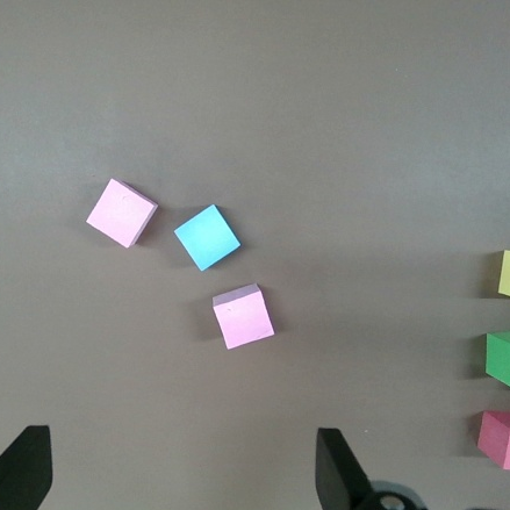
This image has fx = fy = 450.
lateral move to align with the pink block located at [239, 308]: 45 millimeters to the right
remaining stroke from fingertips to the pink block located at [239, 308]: 406 millimeters
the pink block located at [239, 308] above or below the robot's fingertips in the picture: above
